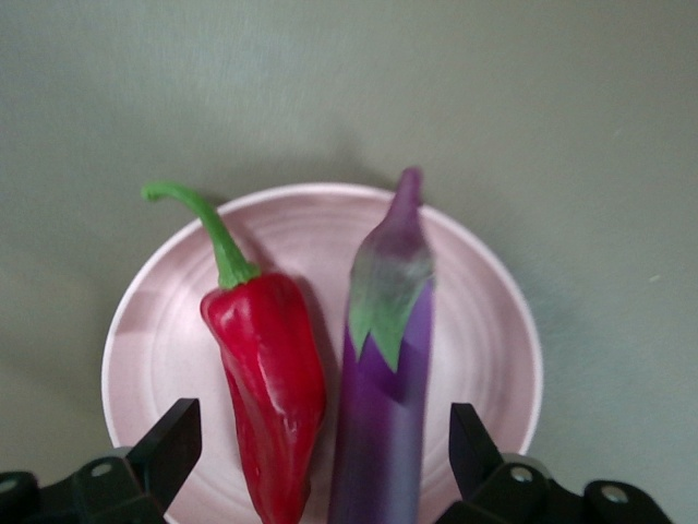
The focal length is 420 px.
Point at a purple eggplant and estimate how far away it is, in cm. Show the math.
Location: (376, 474)
Endpoints: (345, 343), (429, 350)
Size in pixels = √((429 - 345)² + (350 - 343)²) = 84 px
True size ≈ 3.3 cm
Distance = focal length × true size / size in pixels = 420 × 3.3 / 84 = 16.5 cm
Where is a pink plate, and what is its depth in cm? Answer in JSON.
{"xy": [303, 229], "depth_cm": 18.8}
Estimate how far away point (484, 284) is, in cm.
19.1
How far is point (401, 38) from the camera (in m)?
0.180
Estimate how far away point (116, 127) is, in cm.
18.3
